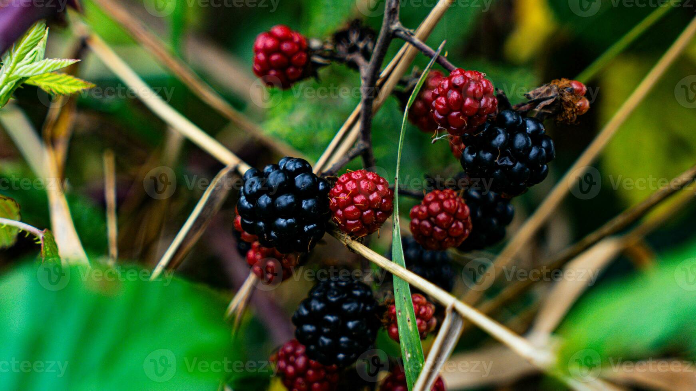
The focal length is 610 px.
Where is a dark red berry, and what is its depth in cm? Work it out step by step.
Location: (360, 202)
Edges: (345, 232), (375, 174)
Apparent size = sqrt((375 - 345)^2 + (232 - 174)^2) = 65 px
Physical size: about 1.3 cm
Depth = focal length * physical size / apparent size = 610 * 1.3 / 65 = 12.2 cm
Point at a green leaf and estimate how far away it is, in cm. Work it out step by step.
Location: (59, 83)
Edges: (26, 80), (93, 86)
Apparent size = sqrt((93 - 26)^2 + (86 - 80)^2) = 67 px
Physical size: about 1.5 cm
Depth = focal length * physical size / apparent size = 610 * 1.5 / 67 = 13.7 cm
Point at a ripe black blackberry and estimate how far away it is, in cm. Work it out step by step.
Location: (285, 206)
Edges: (254, 168), (313, 247)
Apparent size = sqrt((313 - 254)^2 + (247 - 168)^2) = 99 px
Physical size: about 2.0 cm
Depth = focal length * physical size / apparent size = 610 * 2.0 / 99 = 12.3 cm
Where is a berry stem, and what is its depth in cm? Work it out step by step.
Location: (421, 46)
Edges: (394, 26), (454, 69)
Apparent size = sqrt((454 - 394)^2 + (69 - 26)^2) = 74 px
Physical size: about 1.5 cm
Depth = focal length * physical size / apparent size = 610 * 1.5 / 74 = 12.4 cm
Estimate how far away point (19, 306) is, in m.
0.12
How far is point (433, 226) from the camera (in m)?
0.13
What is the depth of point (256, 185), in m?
0.12
